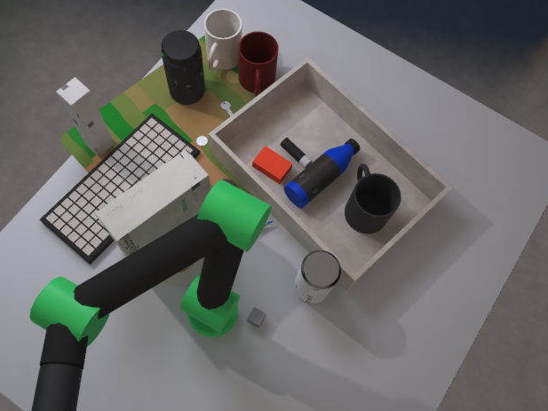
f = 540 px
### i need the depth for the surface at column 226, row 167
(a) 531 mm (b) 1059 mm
b

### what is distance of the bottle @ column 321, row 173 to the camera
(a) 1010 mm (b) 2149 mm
a

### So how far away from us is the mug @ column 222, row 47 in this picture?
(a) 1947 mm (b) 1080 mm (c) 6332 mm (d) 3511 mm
b

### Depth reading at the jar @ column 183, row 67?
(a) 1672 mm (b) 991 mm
b

